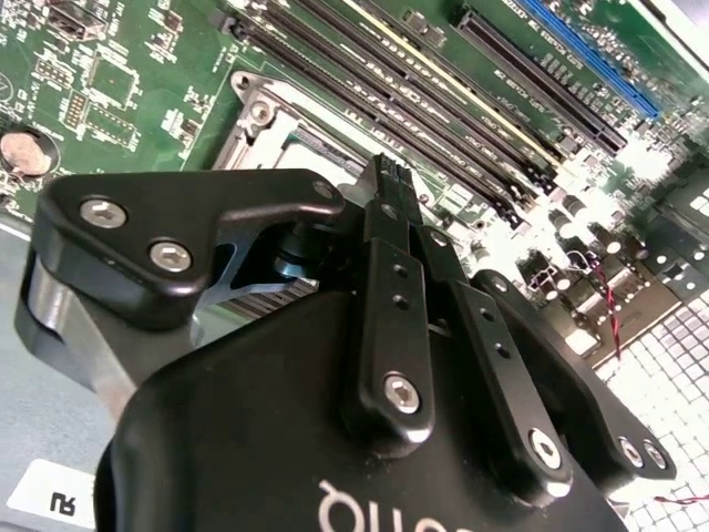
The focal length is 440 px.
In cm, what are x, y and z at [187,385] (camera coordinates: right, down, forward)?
(-2.3, 1.7, 6.1)

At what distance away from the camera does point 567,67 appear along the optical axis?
7.11 inches

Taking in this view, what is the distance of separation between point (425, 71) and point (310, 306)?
133 millimetres

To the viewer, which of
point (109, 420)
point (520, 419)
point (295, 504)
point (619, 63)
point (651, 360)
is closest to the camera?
point (295, 504)

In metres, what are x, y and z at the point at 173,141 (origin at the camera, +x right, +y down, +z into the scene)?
(-0.081, -0.056, 0.197)

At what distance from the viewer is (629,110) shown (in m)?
0.190

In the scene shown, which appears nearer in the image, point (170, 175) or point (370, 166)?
point (170, 175)

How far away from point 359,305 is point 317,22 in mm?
130

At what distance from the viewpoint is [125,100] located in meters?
0.187

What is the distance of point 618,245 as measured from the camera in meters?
0.214

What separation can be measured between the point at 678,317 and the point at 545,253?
6.5 centimetres

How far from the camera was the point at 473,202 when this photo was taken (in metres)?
0.214

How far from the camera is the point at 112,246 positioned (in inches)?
2.75

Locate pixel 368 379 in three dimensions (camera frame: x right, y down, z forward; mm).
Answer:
(2, 18, 68)

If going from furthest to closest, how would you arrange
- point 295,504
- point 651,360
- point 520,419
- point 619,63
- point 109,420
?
point 651,360 > point 109,420 > point 619,63 > point 520,419 > point 295,504

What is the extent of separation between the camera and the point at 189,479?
0.051 m

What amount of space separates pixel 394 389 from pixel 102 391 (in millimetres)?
48

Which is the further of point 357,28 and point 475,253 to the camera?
point 475,253

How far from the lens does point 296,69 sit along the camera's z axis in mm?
177

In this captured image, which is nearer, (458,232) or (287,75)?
(287,75)

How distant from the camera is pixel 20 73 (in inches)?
7.14

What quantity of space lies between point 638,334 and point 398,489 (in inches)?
7.87

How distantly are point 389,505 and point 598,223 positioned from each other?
0.680 ft
